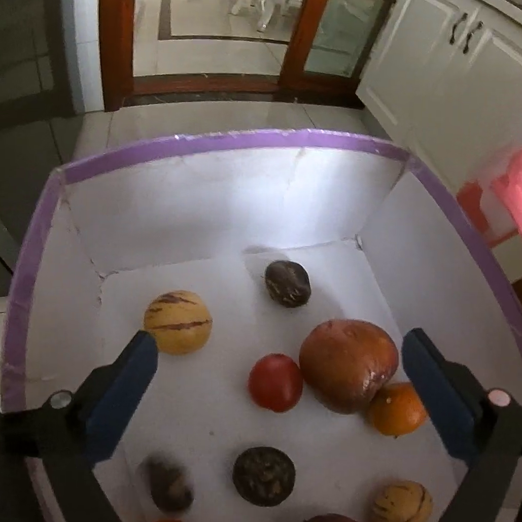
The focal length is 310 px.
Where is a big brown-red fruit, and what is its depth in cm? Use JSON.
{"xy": [348, 366], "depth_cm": 17.2}
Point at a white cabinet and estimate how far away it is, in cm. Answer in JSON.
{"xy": [460, 57], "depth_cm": 70.3}
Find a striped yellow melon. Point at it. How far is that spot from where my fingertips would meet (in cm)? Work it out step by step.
Where the fingertips would meet: pixel (280, 329), depth: about 13.1 cm
Striped yellow melon: pixel (178, 321), depth: about 17.8 cm
Ahead = object depth - fingertip depth = 17.8 - 13.1 = 4.7 cm
Right of the fingertips: about -6.1 cm
Down from the fingertips: about 1.0 cm
Distance = sqrt(ahead^2 + right^2 + down^2) = sqrt(4.7^2 + (-6.1)^2 + 1.0^2) = 7.8 cm
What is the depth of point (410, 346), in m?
0.10
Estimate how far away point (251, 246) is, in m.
0.25
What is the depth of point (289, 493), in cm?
15.2
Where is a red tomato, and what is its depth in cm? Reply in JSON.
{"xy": [276, 381], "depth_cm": 18.1}
